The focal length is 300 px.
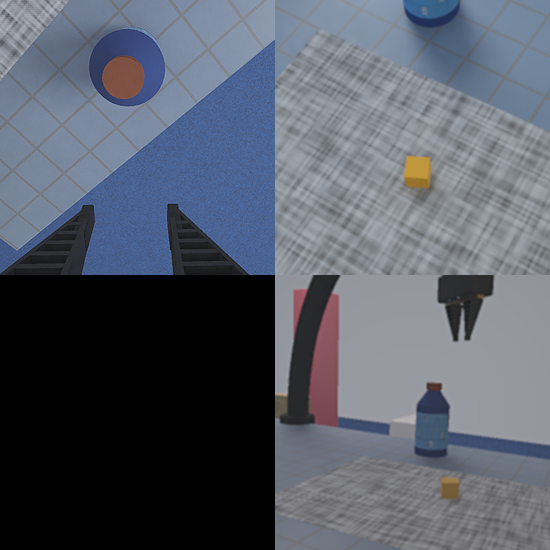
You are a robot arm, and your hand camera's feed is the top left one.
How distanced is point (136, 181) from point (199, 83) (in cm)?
106.0

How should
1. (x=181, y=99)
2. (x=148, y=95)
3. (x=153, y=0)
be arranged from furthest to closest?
(x=181, y=99) > (x=153, y=0) > (x=148, y=95)

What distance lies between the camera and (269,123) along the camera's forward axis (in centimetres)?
125.2

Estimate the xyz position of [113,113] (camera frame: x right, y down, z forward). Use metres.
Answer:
(-0.029, -0.029, 0.369)

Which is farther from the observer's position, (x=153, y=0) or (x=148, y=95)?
(x=153, y=0)

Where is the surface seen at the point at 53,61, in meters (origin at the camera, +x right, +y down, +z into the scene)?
(-0.095, -0.087, 0.349)

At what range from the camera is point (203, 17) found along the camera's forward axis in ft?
1.067

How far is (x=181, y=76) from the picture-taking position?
0.349m

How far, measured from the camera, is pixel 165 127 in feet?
1.223

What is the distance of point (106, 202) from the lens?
142.1 centimetres

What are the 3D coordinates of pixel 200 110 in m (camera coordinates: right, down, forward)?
(0.265, -0.112, 1.243)

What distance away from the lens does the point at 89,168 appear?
1.304 feet

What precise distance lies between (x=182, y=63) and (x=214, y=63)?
1.40 inches

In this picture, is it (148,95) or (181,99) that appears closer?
(148,95)

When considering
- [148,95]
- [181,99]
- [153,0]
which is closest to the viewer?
[148,95]

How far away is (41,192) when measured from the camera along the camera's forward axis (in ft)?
1.354

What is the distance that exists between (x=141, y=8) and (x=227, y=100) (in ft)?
3.185

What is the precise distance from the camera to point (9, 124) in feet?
1.243

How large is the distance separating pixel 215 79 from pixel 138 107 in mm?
96

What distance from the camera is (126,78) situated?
216 millimetres

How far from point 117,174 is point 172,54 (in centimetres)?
106.5

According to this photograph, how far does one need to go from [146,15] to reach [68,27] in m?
0.086
